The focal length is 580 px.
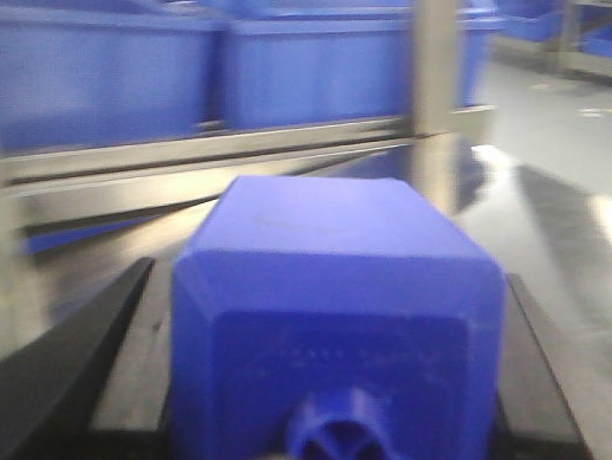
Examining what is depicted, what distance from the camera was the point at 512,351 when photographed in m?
0.090

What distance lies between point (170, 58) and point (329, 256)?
73.4cm

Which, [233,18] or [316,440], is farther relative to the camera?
[233,18]

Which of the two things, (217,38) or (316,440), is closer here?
(316,440)

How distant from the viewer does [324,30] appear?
0.770m

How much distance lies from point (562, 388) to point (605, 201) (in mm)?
657

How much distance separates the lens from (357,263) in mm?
77

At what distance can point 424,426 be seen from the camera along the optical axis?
0.077 metres

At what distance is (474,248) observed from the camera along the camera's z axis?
8.2 cm

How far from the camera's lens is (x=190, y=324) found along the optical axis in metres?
0.075

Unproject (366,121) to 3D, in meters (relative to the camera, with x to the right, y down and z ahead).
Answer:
(0.091, -0.161, 0.854)

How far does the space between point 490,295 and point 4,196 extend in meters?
0.615

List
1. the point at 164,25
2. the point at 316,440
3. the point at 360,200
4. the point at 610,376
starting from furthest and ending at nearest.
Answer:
the point at 164,25
the point at 610,376
the point at 360,200
the point at 316,440

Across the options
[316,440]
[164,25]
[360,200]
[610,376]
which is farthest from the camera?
[164,25]

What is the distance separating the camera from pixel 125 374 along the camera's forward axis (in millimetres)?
88

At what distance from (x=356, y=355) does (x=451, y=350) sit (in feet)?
0.039

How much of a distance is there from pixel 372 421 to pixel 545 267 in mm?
526

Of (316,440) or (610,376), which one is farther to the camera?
(610,376)

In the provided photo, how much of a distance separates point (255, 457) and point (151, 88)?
73.6 cm

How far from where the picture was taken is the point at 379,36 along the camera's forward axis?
0.815 m

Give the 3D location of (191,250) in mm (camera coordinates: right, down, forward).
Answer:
(-15, 3, 79)

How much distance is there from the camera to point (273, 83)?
2.546ft

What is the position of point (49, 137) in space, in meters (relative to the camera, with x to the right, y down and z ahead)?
(-0.309, -0.112, 0.705)
